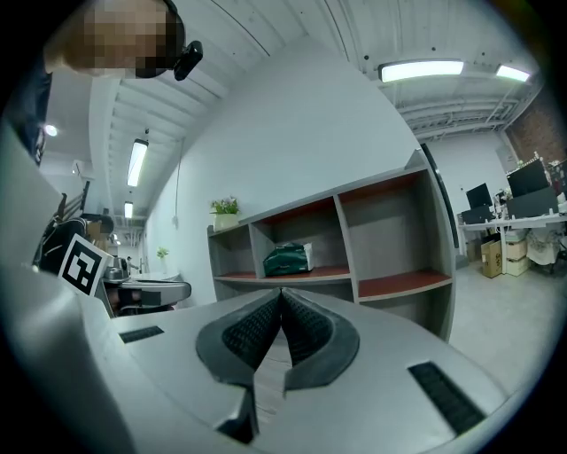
[INFO] pixel column 320, row 277 or pixel column 288, row 299 nearer camera: Pixel column 288, row 299
[INFO] camera range to pixel column 197, row 228: 98 centimetres
[INFO] pixel column 301, row 222–pixel column 197, row 228 distance: 90 centimetres
[INFO] 3D dist pixel column 159, row 220 to pixel column 320, row 277: 268 centimetres
[INFO] distance from camera to pixel column 365, row 287: 33 centimetres
